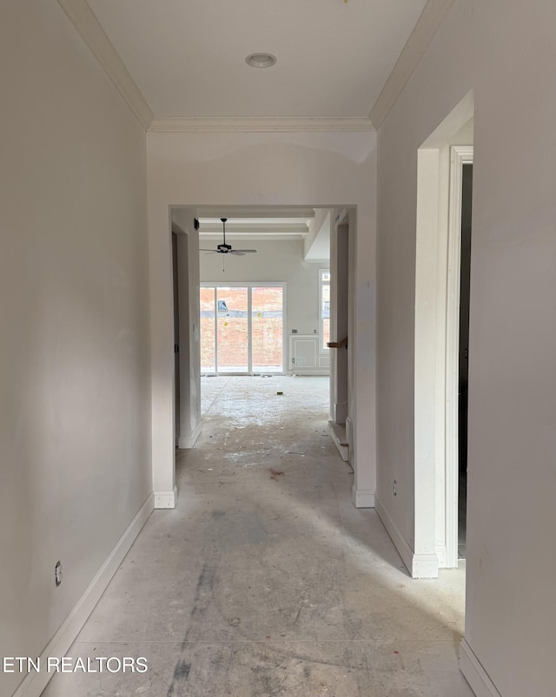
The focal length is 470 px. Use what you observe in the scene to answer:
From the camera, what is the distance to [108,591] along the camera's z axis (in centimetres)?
234

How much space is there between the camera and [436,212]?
238cm

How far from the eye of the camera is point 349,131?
3240mm

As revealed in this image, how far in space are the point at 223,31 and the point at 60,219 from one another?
1190 mm

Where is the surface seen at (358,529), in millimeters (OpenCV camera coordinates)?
(521, 1178, 3039)

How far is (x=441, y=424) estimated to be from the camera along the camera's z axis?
8.32 ft

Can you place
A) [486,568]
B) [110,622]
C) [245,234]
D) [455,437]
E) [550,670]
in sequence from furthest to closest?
[245,234]
[455,437]
[110,622]
[486,568]
[550,670]

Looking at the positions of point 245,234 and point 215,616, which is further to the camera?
point 245,234

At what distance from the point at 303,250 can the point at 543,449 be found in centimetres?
936

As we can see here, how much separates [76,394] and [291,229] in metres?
7.98

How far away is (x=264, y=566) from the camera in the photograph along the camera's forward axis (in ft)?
8.52

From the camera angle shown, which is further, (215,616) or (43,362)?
(215,616)

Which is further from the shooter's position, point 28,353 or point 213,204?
point 213,204

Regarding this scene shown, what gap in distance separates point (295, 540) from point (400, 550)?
630 millimetres

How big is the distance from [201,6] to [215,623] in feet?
8.85

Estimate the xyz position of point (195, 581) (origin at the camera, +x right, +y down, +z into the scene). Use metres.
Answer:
(-0.43, 1.22, 2.44)

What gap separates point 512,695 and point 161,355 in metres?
2.65

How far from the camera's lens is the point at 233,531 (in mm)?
3023

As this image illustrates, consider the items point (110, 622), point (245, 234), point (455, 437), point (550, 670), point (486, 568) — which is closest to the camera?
point (550, 670)

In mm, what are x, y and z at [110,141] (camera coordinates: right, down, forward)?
(-887, -1097, 2486)

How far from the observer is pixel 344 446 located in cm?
448

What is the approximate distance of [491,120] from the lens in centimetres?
154

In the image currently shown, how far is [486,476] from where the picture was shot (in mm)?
1606
